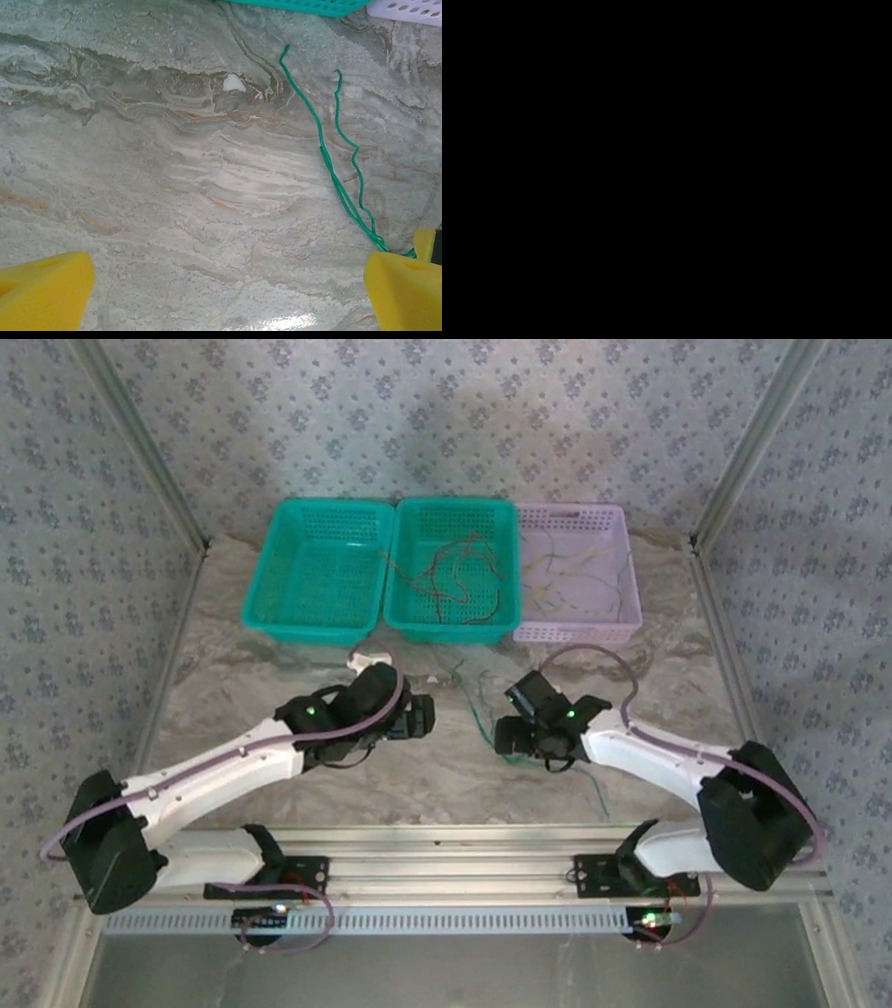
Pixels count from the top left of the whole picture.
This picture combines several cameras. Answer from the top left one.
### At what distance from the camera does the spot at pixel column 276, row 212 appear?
approximately 243 mm

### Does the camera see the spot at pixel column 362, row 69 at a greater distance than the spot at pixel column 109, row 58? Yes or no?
yes

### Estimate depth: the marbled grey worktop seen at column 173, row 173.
approximately 227 mm

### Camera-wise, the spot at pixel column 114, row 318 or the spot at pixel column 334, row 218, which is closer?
the spot at pixel column 114, row 318

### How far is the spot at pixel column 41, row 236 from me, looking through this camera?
approximately 197 mm

